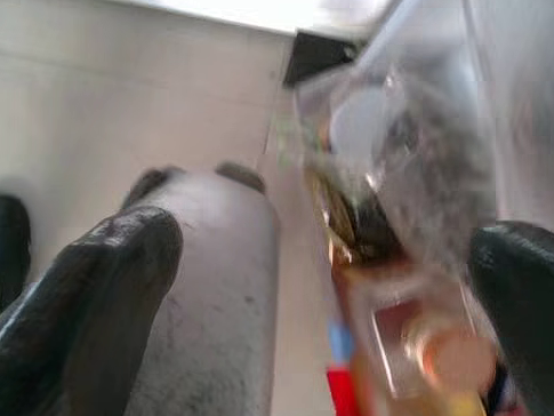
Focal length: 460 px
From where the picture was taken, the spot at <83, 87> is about 23.0 in away.
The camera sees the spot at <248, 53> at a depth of 23.4 in.
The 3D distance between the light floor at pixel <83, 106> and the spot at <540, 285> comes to 23.8 in.
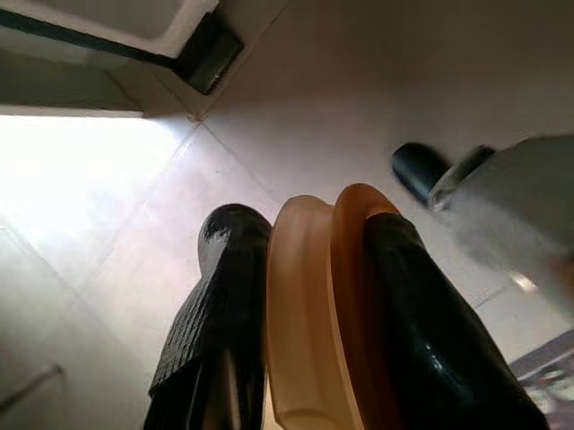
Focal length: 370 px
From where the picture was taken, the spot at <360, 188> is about 4.1 in away.
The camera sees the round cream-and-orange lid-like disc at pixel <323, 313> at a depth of 2.7 in.
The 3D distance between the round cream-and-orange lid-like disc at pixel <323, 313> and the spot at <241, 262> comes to 0.7 in.
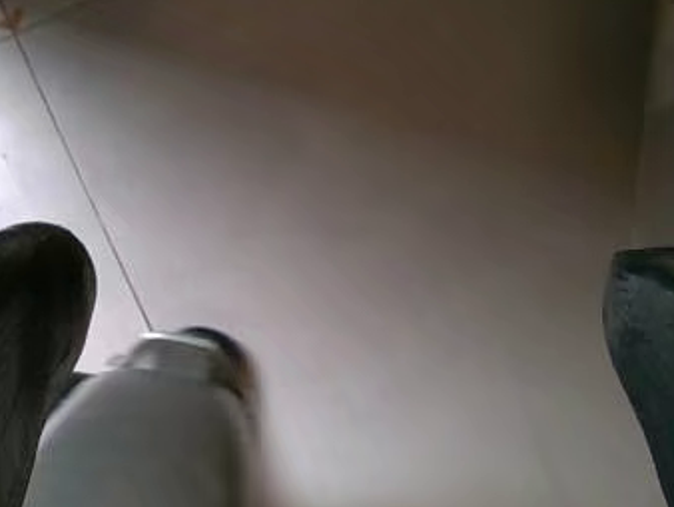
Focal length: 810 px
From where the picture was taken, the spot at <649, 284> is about 3.6 in away.
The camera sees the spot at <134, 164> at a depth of 24.3 in.
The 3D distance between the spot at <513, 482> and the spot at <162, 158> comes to 15.1 in.
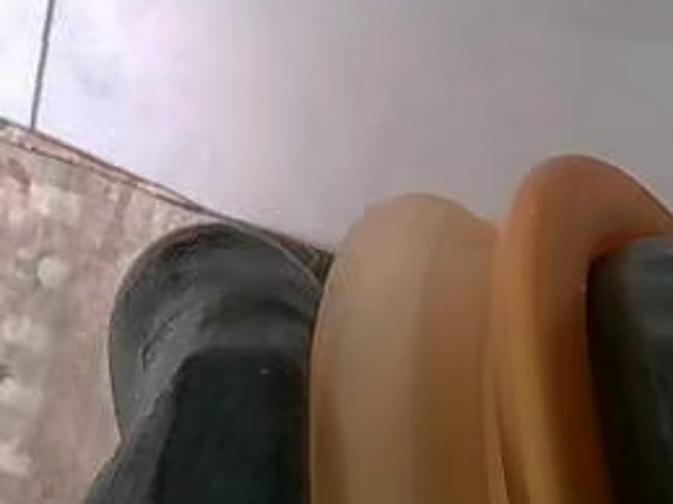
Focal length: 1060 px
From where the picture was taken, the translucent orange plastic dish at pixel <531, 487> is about 2.7 in away.
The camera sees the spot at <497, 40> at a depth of 24.1 in.
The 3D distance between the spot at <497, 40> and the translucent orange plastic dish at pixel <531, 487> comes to 22.3 in.
